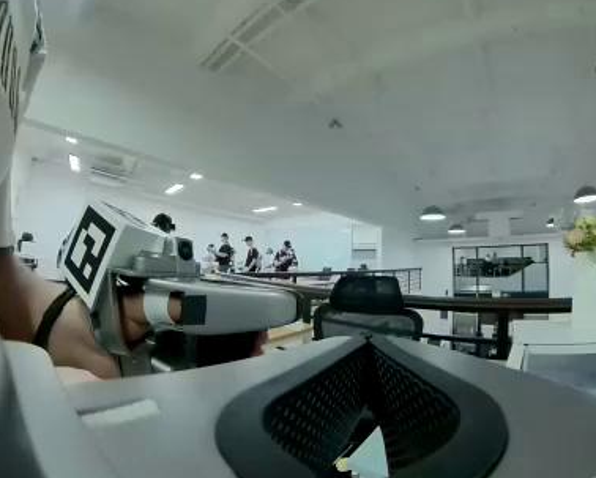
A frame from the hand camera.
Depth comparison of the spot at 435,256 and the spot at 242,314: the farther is the spot at 435,256.
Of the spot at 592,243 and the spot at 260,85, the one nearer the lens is the spot at 592,243.
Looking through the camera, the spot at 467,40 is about 1.62 metres away.
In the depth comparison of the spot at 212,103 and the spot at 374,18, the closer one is the spot at 374,18.
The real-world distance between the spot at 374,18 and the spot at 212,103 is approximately 2.14 metres.
